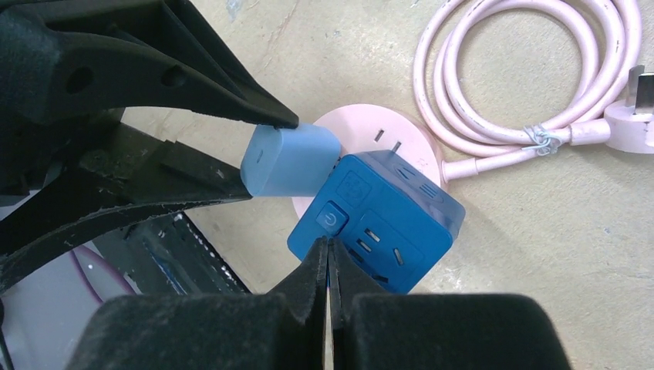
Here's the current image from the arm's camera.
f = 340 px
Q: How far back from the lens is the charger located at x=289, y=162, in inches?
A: 6.9
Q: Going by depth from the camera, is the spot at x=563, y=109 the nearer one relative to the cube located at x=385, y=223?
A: Nope.
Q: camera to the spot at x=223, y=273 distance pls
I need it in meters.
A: 0.307
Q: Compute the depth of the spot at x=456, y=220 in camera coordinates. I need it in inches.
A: 6.0
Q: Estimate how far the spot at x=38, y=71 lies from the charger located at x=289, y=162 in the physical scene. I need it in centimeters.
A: 11.2
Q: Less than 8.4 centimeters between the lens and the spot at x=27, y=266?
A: Nope.
